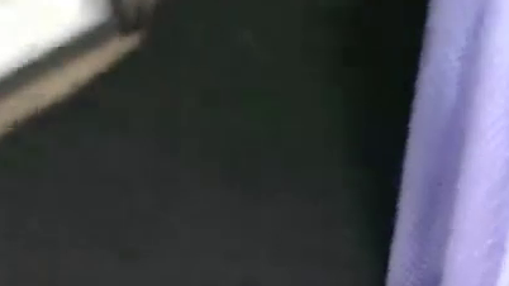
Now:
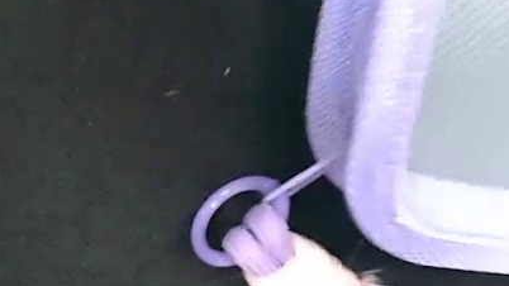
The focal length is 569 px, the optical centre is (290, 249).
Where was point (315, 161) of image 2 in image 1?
moved
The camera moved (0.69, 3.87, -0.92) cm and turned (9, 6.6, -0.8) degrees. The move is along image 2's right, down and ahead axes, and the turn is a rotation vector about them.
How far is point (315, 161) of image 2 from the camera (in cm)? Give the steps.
Match in image 1: it moved, so can't triangulate
Depth by eye ≈ 12.5 cm
